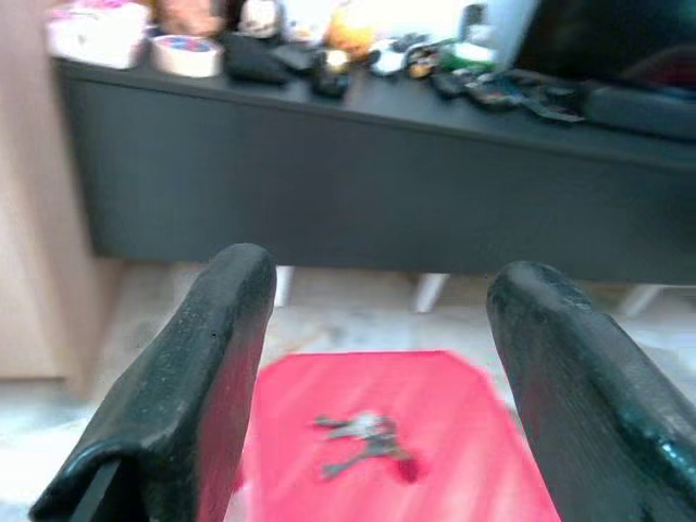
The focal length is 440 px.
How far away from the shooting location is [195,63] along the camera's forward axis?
694 millimetres

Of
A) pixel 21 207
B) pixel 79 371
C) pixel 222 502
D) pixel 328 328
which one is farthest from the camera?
pixel 328 328

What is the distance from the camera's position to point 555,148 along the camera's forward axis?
86.2 cm

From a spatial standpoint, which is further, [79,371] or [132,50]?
[79,371]

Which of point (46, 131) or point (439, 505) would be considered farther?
point (46, 131)

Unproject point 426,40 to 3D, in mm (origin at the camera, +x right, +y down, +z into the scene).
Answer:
(197, -549, 1078)

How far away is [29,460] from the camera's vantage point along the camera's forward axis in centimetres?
75.7

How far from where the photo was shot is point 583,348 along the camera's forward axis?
0.07 metres

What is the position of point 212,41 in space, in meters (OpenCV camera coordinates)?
(-0.246, -0.405, 0.802)

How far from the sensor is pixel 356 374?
0.49 meters

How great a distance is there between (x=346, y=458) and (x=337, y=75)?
2.040ft

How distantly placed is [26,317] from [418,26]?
1023 mm

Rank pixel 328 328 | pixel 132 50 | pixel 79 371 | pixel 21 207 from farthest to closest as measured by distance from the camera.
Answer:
pixel 328 328 > pixel 79 371 > pixel 132 50 > pixel 21 207

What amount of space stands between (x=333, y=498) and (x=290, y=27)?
0.89m

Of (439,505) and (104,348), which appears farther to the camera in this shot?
(104,348)

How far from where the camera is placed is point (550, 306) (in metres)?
0.08

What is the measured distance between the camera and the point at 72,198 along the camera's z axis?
2.363ft

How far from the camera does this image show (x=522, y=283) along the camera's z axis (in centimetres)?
9.1

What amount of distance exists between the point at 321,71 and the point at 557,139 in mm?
491

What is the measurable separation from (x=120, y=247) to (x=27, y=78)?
0.34m

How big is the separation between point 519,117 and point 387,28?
398 millimetres

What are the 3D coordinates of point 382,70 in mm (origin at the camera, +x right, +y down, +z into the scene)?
(75, -414, 940)

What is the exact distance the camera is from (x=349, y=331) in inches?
45.17
